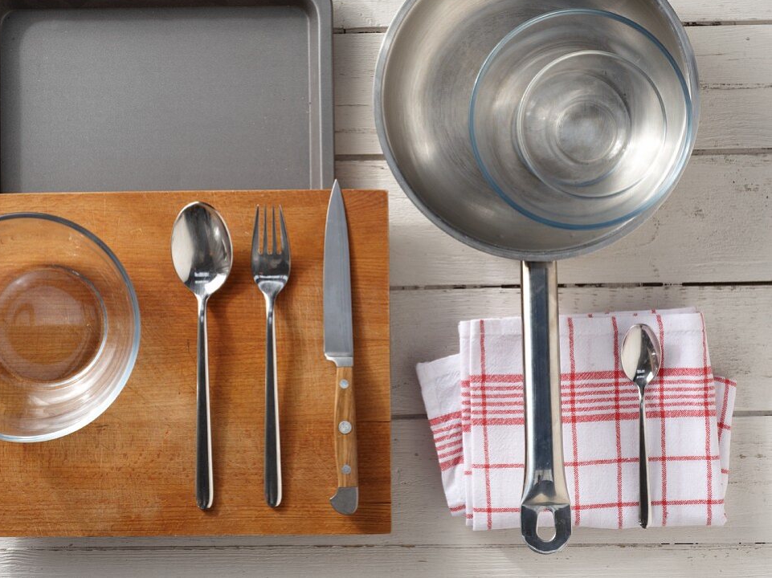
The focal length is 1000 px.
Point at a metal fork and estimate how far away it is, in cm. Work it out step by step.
Location: (269, 287)
Opposite edges: (271, 208), (271, 505)
Apparent size = 505 − 208 = 297 px
Physical size ≈ 19.4 cm
Depth = focal length × physical size ÷ apparent size = 1000 × 19.4 ÷ 297 = 65.3 cm
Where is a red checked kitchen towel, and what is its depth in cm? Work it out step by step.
Location: (586, 420)
Opposite edges: (427, 412), (729, 428)
Apparent size = √((729 − 427)² + (428 − 412)²) = 302 px
Physical size ≈ 20.2 cm
Depth = focal length × physical size ÷ apparent size = 1000 × 20.2 ÷ 302 = 66.9 cm
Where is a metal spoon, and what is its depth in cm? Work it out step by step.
Location: (202, 279)
Opposite edges: (199, 203), (205, 507)
Apparent size = √((205 − 199)² + (507 − 203)²) = 304 px
Physical size ≈ 19.9 cm
Depth = focal length × physical size ÷ apparent size = 1000 × 19.9 ÷ 304 = 65.5 cm
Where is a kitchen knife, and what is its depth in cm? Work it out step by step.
Location: (340, 350)
Opposite edges: (335, 183), (348, 512)
Apparent size = √((348 − 335)² + (512 − 183)²) = 329 px
Physical size ≈ 21.4 cm
Depth = focal length × physical size ÷ apparent size = 1000 × 21.4 ÷ 329 = 65.0 cm
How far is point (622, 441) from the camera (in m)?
0.671
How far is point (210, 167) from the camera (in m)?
0.694
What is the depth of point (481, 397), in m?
0.668
